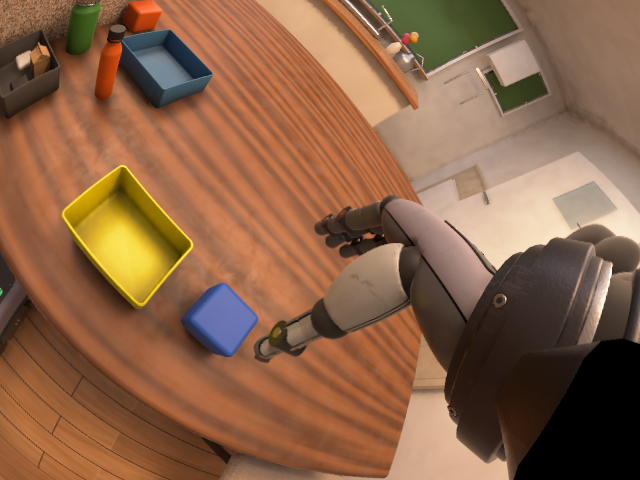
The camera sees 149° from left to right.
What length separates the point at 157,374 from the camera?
0.723 feet

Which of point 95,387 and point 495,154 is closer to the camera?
point 95,387

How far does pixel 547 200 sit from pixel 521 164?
3.257ft

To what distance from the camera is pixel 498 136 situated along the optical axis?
264.7 centimetres

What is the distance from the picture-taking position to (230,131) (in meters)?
0.42

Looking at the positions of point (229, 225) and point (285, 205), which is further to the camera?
point (285, 205)

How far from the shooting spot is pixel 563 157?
61.67 inches

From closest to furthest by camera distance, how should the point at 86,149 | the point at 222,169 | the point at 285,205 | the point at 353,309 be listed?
the point at 353,309 → the point at 86,149 → the point at 222,169 → the point at 285,205

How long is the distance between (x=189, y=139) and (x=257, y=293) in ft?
0.94

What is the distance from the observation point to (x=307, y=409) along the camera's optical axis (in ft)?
1.16

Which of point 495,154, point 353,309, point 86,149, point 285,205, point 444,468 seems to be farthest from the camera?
point 495,154

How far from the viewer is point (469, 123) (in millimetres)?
2737

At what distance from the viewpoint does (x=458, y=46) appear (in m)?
2.04

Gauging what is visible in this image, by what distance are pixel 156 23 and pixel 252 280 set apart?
0.63m

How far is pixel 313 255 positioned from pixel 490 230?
6.171ft

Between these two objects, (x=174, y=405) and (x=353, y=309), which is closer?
(x=353, y=309)

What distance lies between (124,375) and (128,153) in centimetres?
30.4

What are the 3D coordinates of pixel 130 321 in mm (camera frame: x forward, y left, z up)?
(220, 230, -99)

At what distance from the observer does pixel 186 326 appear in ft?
0.83

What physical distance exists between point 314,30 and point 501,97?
262.3 centimetres

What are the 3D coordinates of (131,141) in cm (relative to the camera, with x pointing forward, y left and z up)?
(27.3, 29.0, 15.1)

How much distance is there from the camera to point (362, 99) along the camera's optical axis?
1717 mm

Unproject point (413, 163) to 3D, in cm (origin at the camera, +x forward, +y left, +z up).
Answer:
(350.9, -147.2, 120.4)
